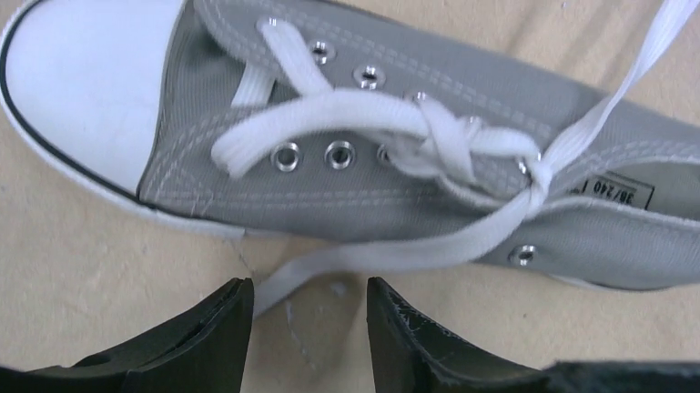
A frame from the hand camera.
To push the grey canvas sneaker toward the toe cap at (83, 67), should I put my hand on the right or left side of the grey canvas sneaker, as seen from the camera?
(A) left
(B) right
B

If I put my fingers on the left side of the grey canvas sneaker, from the camera's view, are they between the grey canvas sneaker and the toe cap at (83, 67)?
(A) no
(B) yes
B

